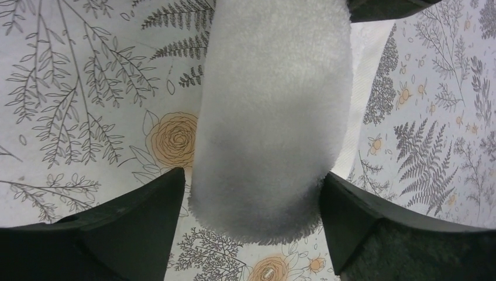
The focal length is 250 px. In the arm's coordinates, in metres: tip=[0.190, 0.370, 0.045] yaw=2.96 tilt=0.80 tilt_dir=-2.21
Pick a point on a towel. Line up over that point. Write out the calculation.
Towel: at (272, 119)
Going straight down, the gripper lands at: (248, 173)
Error right in the picture ≈ -0.003 m
Error up in the picture ≈ 0.034 m
Picture right, in the arm's axes = (cos(yaw), sin(yaw)) = (cos(2.96), sin(2.96)) = (-0.984, 0.181)
Picture up, in the arm's axes = (-sin(yaw), cos(yaw)) = (-0.181, -0.984)
Move = error right * picture right + error up * picture up = -0.003 * (-0.984, 0.181) + 0.034 * (-0.181, -0.984) = (-0.003, -0.034) m
Goal = tip + move = (0.190, 0.370) + (-0.003, -0.034) = (0.187, 0.336) m
Length of the move = sqrt((-0.003)^2 + (-0.034)^2) = 0.034 m
Lined up before the move (within 0.02 m)? 0.034 >= 0.02, so no
